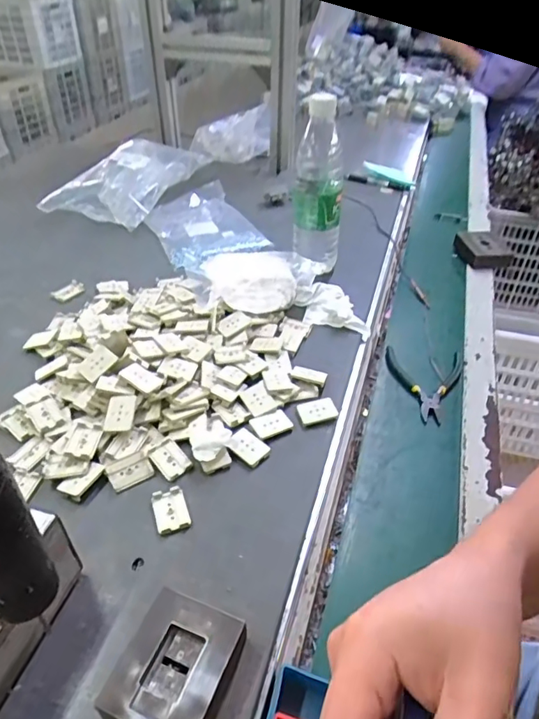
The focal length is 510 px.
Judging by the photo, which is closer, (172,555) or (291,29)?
(172,555)

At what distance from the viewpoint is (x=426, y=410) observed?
570 millimetres

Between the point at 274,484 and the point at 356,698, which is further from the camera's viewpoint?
the point at 274,484

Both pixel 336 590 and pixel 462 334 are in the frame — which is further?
pixel 462 334

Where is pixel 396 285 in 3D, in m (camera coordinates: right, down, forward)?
(0.198, -0.114, 0.791)

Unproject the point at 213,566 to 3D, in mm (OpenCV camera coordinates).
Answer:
(-44, 161, 399)

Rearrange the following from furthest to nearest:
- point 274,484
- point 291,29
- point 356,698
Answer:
point 291,29
point 274,484
point 356,698

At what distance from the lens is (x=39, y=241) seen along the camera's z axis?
0.761 meters

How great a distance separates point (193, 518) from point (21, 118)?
2.180 m

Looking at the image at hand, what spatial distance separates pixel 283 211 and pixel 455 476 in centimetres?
54.0

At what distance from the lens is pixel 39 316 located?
0.636m

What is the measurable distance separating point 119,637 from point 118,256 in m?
0.538

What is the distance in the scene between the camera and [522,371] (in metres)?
0.939

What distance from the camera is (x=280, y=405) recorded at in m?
0.518

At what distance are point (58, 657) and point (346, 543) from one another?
24.4 centimetres

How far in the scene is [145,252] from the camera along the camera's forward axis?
2.474 ft

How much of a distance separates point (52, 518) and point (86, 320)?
30.8 cm

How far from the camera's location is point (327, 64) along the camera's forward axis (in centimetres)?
136.9

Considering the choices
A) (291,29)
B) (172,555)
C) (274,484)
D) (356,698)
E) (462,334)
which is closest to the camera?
(356,698)

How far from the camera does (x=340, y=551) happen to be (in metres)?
0.457

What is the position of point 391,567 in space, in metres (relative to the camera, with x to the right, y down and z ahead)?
(0.108, 0.184, 0.452)

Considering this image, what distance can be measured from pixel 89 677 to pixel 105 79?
8.277ft

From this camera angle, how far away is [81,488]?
1.450ft
